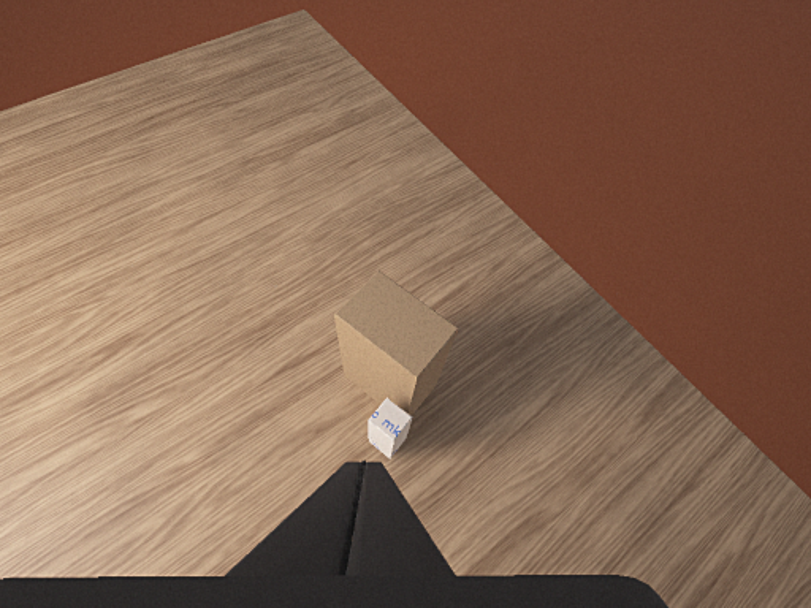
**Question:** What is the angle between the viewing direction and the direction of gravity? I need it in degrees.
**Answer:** 28°.

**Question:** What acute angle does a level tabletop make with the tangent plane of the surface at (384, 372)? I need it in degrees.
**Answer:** 90°.

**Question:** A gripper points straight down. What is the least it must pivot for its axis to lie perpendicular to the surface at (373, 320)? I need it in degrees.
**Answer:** 0°.

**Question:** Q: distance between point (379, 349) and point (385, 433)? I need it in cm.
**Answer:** 5.7 cm.

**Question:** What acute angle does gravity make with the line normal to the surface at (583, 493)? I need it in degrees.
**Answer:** 0°.

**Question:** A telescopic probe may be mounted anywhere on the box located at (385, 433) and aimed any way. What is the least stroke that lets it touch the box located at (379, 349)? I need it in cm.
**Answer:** 0.7 cm.

